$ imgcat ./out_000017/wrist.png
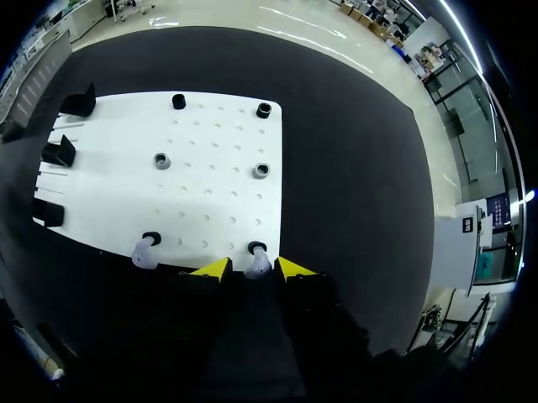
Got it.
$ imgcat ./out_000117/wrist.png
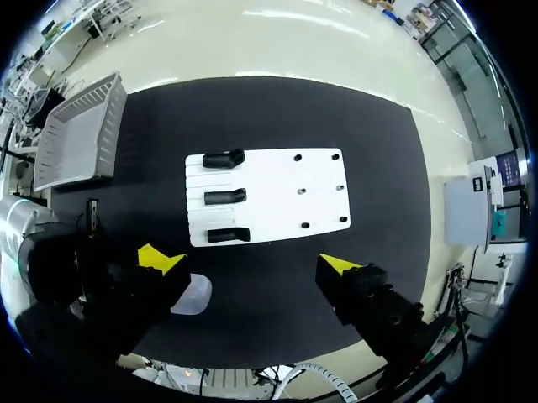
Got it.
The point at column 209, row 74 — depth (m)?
0.319 m
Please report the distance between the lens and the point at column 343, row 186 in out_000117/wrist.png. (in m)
0.315 m
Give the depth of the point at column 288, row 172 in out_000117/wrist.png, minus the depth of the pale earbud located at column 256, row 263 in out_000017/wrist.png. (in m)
0.213 m
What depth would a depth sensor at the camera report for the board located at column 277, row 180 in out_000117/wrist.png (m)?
0.306 m
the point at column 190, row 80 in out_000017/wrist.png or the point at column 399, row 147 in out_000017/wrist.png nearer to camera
The point at column 190, row 80 in out_000017/wrist.png
